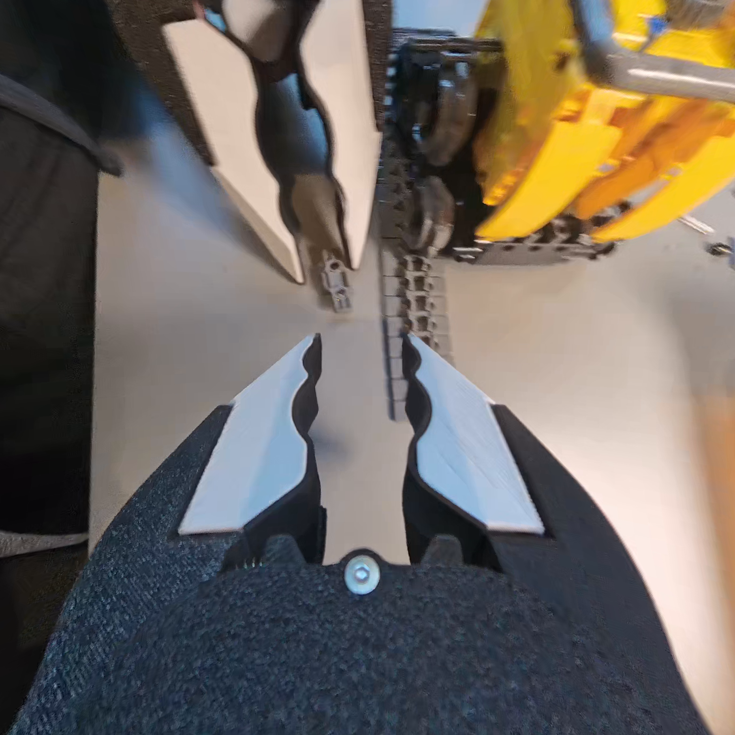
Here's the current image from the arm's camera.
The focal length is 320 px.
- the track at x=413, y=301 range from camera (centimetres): 18.7
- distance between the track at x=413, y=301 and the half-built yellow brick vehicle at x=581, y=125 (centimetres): 10.2
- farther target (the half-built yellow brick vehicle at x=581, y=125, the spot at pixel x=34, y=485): spot at pixel x=34, y=485
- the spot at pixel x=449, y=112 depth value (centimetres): 13.3
